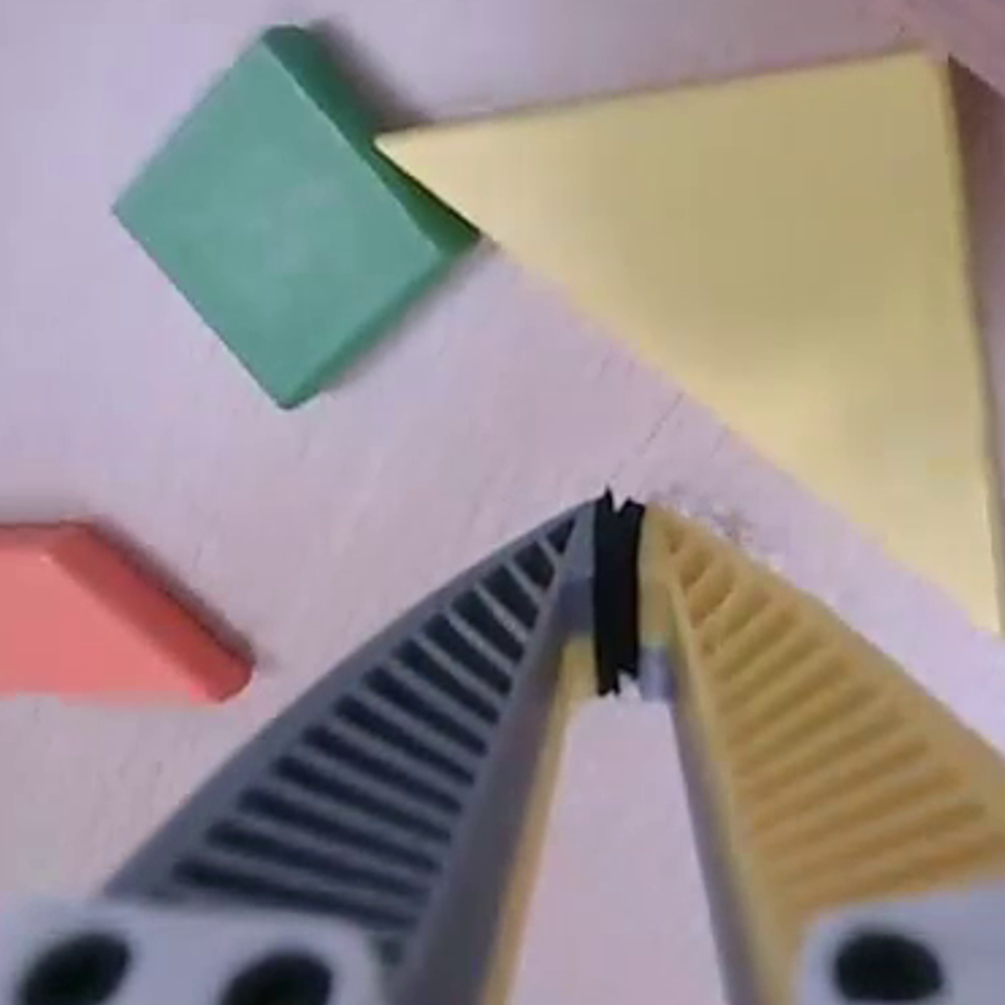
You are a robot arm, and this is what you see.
> How far back from the lens is the yellow triangle at 781,280? (Unit: centimetres) Number only.
14.8
> For my lab report, what is the width of the green square at 277,209? (Unit: centimetres) Number only.
3.7
